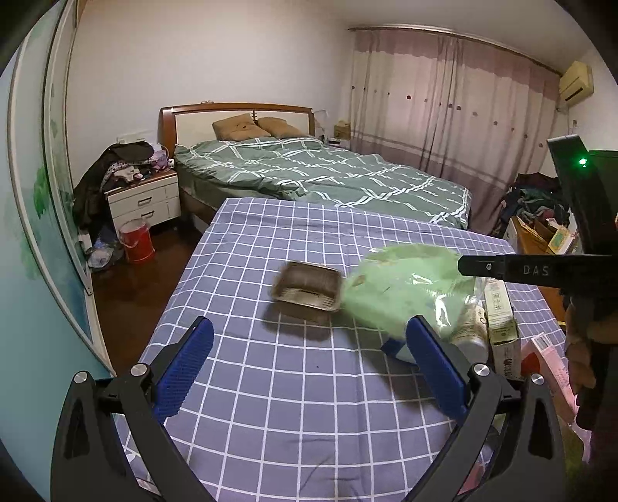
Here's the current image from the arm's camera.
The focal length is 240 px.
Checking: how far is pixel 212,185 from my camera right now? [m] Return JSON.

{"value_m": 1.29}

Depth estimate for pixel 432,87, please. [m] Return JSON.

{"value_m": 2.15}

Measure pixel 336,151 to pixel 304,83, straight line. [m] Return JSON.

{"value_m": 1.17}

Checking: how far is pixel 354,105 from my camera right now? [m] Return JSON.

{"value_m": 2.92}

